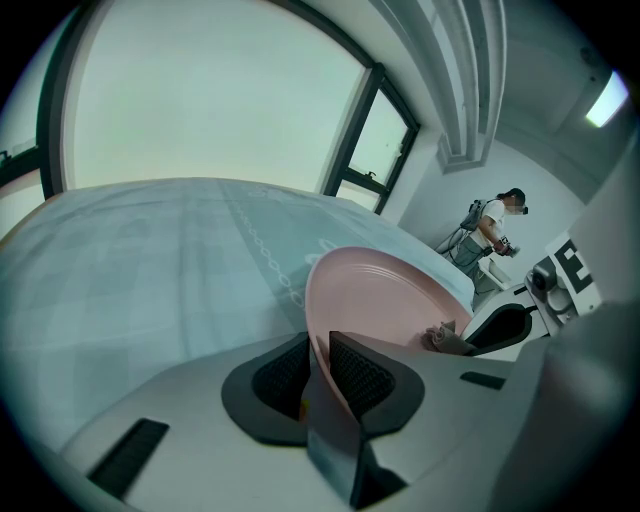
Input: Can you estimate how far the surface at 216,365 is from the surface at 405,232?
a. 492 millimeters
b. 777 millimeters
c. 1227 millimeters
d. 1938 millimeters
Output: b. 777 millimeters
Input: Estimate the camera's range to the surface at 373,179.
a. 2409 millimeters
b. 1433 millimeters
c. 4051 millimeters
d. 852 millimeters
Output: b. 1433 millimeters
Input: What's the distance from my viewpoint to the surface at 429,323?
a. 164 millimeters
b. 84 millimeters
Output: a. 164 millimeters
Input: Give me the depth of the surface at 405,232.
a. 661 millimeters
b. 381 millimeters
Output: a. 661 millimeters
Input: Tell me how far into the scene the surface at 437,212 sits, measured from the camera.
a. 880 millimeters
b. 1925 millimeters
Output: b. 1925 millimeters
Input: Find the depth of the surface at 364,281.
a. 290 millimeters
b. 190 millimeters
c. 443 millimeters
d. 678 millimeters
Output: b. 190 millimeters
Input: the surface at 216,365 further than 50 millimeters from cam
a. No
b. Yes
Output: b. Yes
Input: The surface at 219,270 is how far from the camera?
a. 138 millimeters
b. 205 millimeters
Output: a. 138 millimeters
